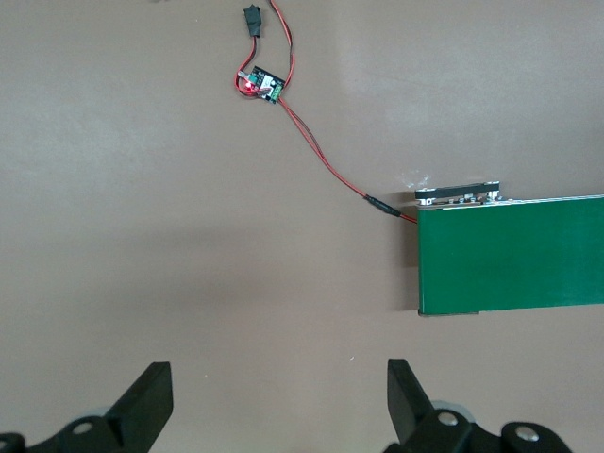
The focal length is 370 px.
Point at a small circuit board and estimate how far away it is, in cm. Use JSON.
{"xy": [262, 80], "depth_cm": 51.3}
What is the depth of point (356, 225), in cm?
56.0
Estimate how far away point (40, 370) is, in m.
0.63
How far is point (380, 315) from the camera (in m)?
0.59
